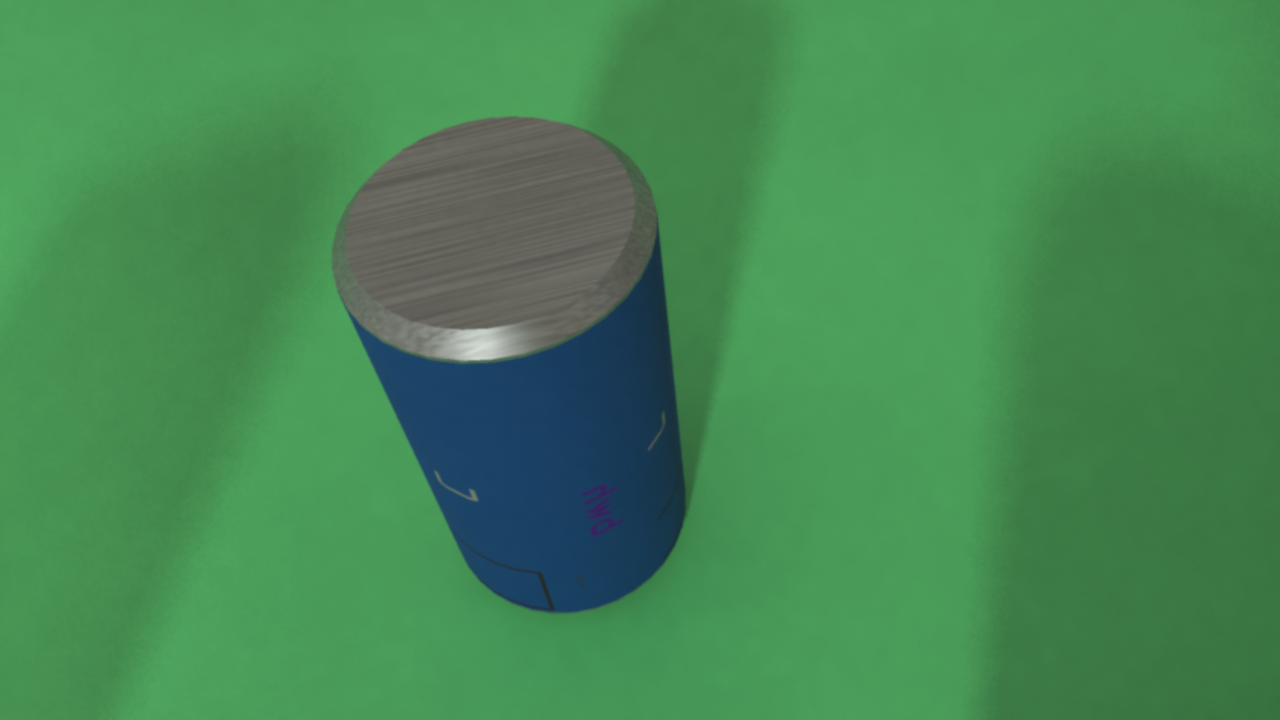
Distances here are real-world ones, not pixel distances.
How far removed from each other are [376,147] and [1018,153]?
0.235 metres

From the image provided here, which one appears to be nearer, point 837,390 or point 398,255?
point 398,255

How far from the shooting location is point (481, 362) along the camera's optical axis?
0.664 ft

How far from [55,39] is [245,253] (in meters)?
0.175

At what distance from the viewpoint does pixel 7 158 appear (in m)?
0.431

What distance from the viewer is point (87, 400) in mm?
355

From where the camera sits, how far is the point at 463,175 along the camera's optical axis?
0.740ft

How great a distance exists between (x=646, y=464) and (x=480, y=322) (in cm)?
6.9

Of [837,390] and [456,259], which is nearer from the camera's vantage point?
[456,259]

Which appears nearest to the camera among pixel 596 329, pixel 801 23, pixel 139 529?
pixel 596 329

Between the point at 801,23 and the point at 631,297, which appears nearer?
the point at 631,297

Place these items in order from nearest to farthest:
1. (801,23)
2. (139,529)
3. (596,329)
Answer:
(596,329) → (139,529) → (801,23)

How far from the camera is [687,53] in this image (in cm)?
43.4

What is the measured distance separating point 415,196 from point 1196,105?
11.94 inches

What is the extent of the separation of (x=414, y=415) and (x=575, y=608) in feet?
0.289

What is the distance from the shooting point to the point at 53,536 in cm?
32.6

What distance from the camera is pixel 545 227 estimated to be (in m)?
0.215

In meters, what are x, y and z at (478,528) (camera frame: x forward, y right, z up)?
(0.262, -0.038, -0.040)

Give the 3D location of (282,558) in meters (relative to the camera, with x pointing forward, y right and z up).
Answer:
(0.315, -0.102, -0.057)

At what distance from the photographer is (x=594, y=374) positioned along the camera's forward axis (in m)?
0.216

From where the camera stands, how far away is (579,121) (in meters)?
0.415

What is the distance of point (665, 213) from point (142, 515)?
193 millimetres

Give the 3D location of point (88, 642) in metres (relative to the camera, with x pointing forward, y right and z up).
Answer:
(0.304, -0.153, -0.078)
